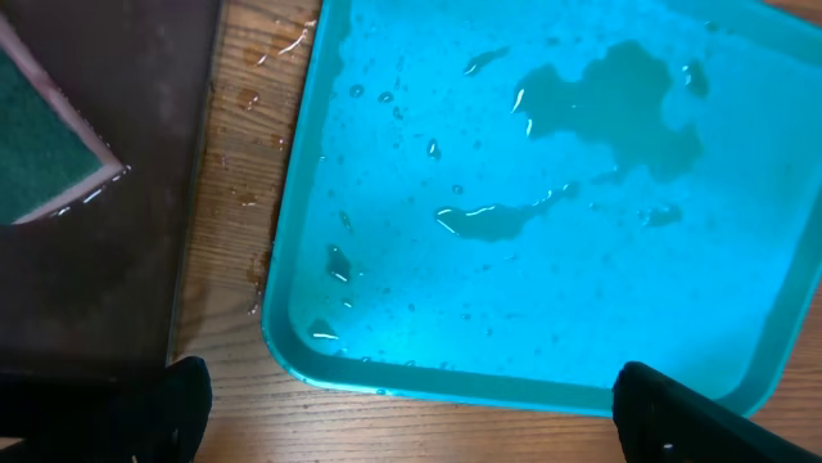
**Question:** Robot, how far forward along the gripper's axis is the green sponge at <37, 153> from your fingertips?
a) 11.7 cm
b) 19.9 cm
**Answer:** a) 11.7 cm

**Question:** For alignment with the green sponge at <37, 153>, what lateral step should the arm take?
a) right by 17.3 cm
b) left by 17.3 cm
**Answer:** b) left by 17.3 cm

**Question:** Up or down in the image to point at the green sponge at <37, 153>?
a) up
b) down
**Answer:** a) up

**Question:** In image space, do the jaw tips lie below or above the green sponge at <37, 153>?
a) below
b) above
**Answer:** a) below

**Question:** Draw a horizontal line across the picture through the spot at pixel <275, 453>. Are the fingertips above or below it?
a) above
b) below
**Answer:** a) above

